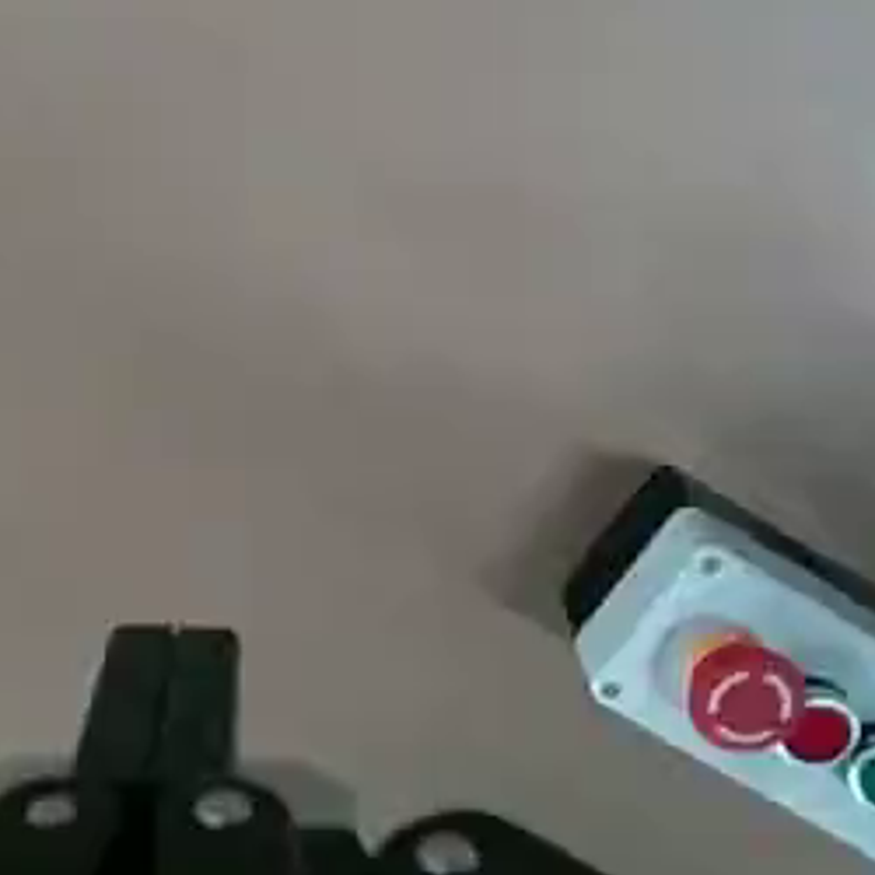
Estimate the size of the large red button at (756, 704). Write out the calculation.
Actual size ≈ 3.7 cm
Edge pixels: (692, 672), (792, 722)
Size in pixels = sqrt((792 - 692)^2 + (722 - 672)^2) = 112 px
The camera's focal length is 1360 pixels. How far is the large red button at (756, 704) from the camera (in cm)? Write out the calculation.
Depth = focal length * actual size / size in pixels = 1360 * 3.7 / 112 = 44.9 cm
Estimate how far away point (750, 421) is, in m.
0.511
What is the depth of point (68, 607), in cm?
54.6
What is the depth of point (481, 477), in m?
0.523
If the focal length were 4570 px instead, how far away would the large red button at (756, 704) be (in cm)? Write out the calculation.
Depth = focal length * actual size / size in pixels = 4570 * 3.7 / 112 = 151.0 cm
